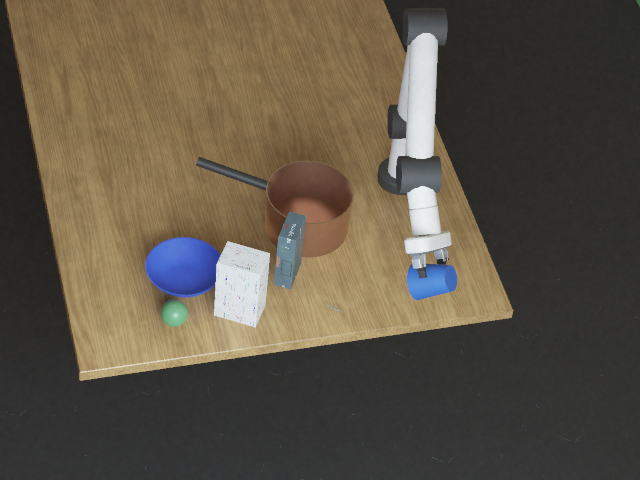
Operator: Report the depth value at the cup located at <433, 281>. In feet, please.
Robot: 12.0
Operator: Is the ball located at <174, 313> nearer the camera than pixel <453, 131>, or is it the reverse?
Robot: ball located at <174, 313>
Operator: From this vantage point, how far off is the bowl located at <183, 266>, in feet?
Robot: 12.7
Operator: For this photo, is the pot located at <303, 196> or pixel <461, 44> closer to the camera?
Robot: pot located at <303, 196>
